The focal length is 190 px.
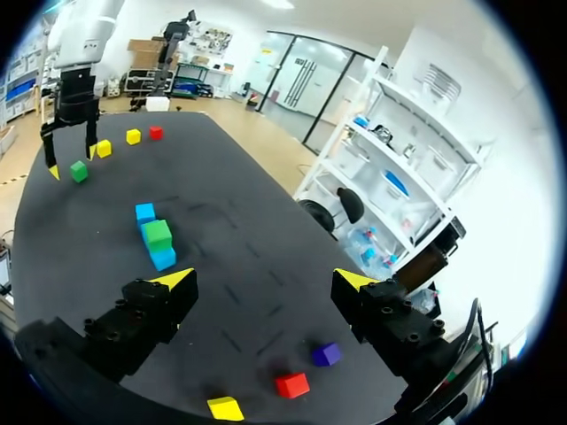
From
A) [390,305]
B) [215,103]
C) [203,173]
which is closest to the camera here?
[390,305]

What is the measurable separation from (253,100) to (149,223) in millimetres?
4648

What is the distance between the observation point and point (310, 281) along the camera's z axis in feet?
1.076

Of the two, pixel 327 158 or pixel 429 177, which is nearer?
pixel 429 177

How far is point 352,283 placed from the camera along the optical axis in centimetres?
8.4

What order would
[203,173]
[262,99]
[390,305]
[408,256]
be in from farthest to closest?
[262,99], [408,256], [203,173], [390,305]

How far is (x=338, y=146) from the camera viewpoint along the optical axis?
1393 millimetres

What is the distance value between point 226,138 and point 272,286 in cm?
51.8

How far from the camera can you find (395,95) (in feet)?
3.718

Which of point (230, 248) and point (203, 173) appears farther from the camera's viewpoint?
point (203, 173)

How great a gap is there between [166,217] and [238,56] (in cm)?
484.6

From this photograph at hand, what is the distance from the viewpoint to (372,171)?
1.589 m

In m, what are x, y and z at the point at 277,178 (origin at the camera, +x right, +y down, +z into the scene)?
(0.085, -0.321, 2.166)

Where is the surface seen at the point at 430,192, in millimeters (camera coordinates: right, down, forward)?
(1116, -94, 953)

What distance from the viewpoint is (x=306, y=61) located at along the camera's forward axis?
2947 millimetres

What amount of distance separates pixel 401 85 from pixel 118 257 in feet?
7.115

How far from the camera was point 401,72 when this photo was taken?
113.4cm

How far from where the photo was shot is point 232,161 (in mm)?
516

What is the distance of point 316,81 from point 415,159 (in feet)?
9.228

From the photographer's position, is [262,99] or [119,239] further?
[262,99]

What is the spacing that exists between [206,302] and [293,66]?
14.176 feet

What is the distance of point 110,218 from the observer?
9.03 inches

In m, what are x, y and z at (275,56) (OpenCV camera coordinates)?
(0.129, -3.487, 3.325)
